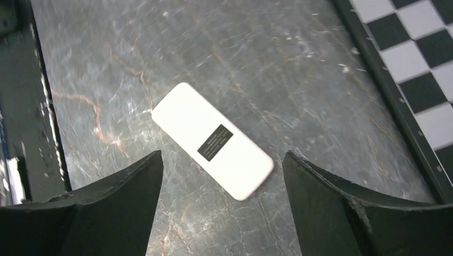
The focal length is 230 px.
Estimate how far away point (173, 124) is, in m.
0.240
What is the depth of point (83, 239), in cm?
6.5
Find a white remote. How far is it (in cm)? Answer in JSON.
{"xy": [219, 146], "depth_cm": 23.2}
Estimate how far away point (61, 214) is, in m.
0.056
